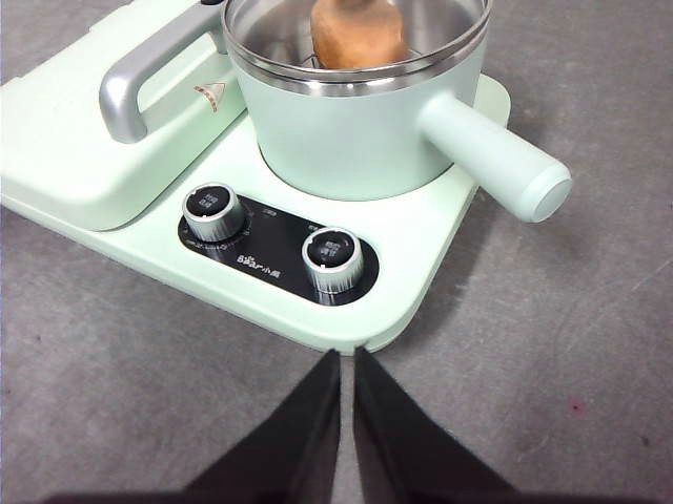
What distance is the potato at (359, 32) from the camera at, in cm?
27.8 cm
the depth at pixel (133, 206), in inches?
12.0 in
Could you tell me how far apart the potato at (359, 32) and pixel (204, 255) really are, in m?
0.161 m
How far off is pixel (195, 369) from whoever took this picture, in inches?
12.0 in
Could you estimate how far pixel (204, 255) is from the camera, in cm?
28.8 cm
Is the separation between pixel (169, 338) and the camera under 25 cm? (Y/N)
N
